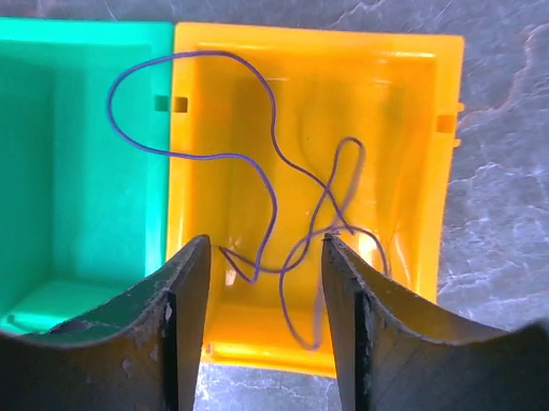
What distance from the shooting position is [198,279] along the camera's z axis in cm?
12.4

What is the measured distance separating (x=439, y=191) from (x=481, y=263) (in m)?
0.10

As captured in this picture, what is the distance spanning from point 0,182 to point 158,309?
198 millimetres

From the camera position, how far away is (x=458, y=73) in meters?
0.17

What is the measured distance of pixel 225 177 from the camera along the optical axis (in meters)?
0.24

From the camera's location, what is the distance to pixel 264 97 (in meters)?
0.25

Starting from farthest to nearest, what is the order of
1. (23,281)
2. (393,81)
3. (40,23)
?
1. (23,281)
2. (393,81)
3. (40,23)

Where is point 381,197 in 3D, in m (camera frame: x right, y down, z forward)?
(0.064, -0.005, 0.251)

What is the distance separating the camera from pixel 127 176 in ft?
0.89

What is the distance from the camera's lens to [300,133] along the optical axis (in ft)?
0.83

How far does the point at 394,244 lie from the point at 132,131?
0.17m

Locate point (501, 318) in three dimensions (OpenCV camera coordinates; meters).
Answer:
(0.137, 0.068, 0.254)

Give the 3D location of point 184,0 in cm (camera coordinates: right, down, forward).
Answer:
(-5.6, -12.6, 25.3)

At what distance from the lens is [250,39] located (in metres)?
0.17

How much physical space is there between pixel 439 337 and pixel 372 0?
225 millimetres

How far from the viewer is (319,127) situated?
0.25m

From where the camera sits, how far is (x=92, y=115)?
0.879 ft

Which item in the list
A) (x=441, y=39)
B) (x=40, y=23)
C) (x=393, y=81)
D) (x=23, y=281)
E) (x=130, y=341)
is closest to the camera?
(x=130, y=341)

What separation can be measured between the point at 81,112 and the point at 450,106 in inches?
8.72

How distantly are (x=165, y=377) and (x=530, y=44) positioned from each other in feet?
0.83

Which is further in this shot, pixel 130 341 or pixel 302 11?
pixel 302 11

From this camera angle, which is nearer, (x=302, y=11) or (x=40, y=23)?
(x=40, y=23)

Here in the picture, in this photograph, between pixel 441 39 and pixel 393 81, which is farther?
pixel 393 81
